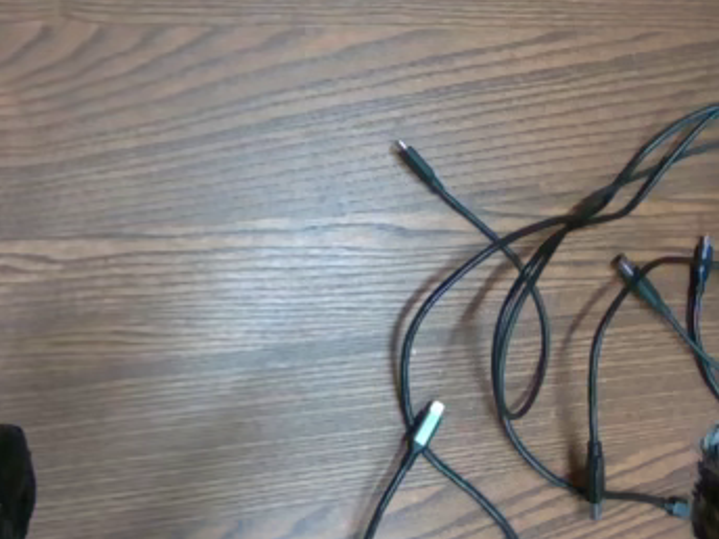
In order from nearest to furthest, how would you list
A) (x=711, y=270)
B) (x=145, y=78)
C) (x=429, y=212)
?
(x=145, y=78) < (x=429, y=212) < (x=711, y=270)

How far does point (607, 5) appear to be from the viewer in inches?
18.24

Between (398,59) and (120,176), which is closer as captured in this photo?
(120,176)

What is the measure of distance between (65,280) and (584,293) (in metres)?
0.31

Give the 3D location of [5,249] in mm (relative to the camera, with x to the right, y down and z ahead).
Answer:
(-187, -11, 362)

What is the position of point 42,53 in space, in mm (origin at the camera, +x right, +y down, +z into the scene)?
(-177, -121, 375)

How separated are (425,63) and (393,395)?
8.19 inches

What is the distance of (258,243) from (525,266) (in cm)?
16.7

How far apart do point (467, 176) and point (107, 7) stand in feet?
0.78

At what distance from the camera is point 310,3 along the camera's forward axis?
1.356ft

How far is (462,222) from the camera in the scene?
1.386ft

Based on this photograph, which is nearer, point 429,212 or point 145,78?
point 145,78

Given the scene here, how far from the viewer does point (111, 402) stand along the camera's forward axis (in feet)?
1.21

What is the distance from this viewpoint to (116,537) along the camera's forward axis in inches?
14.24

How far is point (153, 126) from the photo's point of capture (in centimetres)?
38.5

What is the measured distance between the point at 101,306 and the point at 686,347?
368 mm

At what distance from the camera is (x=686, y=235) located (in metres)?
0.46

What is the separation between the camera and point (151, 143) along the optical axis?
384 millimetres

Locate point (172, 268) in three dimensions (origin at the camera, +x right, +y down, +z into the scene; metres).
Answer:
(-0.104, -0.001, 0.380)

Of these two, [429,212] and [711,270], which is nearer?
[429,212]

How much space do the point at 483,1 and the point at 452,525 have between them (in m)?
0.33

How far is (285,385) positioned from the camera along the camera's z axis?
1.275ft

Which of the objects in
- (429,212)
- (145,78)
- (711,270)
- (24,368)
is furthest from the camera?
(711,270)
